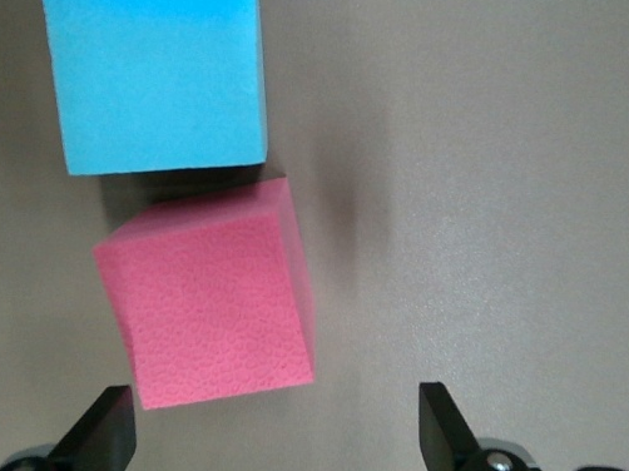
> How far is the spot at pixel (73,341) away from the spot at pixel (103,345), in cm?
1.4
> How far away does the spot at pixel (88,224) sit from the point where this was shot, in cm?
21.0
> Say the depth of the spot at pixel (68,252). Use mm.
213
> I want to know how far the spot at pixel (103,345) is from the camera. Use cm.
22.4
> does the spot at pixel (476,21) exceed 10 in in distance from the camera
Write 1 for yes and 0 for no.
0
